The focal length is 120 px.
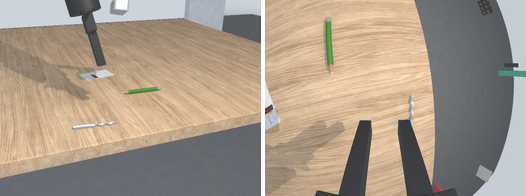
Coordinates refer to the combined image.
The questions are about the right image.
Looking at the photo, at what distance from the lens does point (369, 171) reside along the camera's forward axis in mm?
215

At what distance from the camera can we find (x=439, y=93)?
1136 millimetres

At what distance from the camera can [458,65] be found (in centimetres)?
121.2

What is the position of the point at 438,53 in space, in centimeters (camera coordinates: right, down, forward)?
(43.6, -43.8, 107.9)

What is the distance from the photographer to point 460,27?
3.888 ft

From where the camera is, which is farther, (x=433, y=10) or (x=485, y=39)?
(x=485, y=39)

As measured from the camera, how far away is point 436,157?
1.277 meters

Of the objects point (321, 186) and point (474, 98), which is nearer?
point (321, 186)

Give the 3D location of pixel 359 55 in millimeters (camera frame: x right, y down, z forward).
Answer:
(-58, -70, 180)

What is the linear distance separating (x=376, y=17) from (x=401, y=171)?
332mm

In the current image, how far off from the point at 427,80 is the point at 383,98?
9.9 cm

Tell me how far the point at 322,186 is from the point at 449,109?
1.307m

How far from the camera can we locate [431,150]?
27.1 centimetres

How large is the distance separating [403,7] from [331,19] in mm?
144

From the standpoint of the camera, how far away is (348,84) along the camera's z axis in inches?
7.08

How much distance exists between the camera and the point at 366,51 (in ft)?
0.601

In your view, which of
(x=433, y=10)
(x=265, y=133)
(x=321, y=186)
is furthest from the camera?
(x=433, y=10)
